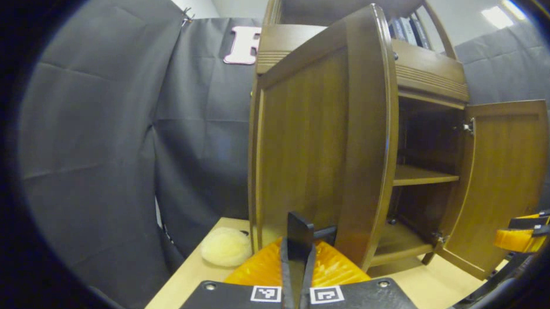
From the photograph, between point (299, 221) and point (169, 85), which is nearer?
point (299, 221)

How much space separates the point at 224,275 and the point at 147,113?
0.88 m

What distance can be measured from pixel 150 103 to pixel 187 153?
36.6 cm

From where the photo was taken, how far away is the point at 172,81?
810mm

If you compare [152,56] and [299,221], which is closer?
[299,221]

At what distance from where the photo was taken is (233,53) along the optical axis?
2.800 feet

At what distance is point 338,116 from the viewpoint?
0.14 meters

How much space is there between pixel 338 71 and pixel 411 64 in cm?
26.8

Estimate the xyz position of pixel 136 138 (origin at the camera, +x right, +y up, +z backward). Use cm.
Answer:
(-68.3, 7.4, -73.1)

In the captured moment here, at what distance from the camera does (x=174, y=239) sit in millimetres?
842

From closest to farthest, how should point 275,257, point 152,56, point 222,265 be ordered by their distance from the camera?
point 275,257 → point 222,265 → point 152,56

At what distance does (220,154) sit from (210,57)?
59.6 centimetres

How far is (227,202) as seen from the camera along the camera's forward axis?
32.91 inches

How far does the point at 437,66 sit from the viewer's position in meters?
0.25

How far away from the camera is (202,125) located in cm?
82.6

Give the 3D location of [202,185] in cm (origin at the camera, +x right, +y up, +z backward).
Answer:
(-34.4, -16.9, -83.2)

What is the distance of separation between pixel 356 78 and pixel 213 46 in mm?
1036

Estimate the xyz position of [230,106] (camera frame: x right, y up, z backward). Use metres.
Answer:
(-0.214, 0.253, -0.834)

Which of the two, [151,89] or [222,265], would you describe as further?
[151,89]

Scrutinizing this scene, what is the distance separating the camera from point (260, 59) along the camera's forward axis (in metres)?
0.29

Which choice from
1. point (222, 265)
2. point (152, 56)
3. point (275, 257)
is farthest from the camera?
point (152, 56)

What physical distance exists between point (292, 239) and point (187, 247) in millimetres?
1018

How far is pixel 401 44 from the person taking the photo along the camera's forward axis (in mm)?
257
